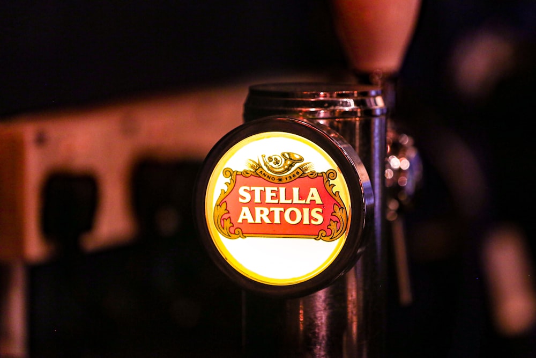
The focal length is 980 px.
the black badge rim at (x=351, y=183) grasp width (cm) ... 9.3
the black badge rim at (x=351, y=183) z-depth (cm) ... 50.0
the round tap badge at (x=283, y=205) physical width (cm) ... 9.2
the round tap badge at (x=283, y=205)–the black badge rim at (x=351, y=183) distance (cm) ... 3.9
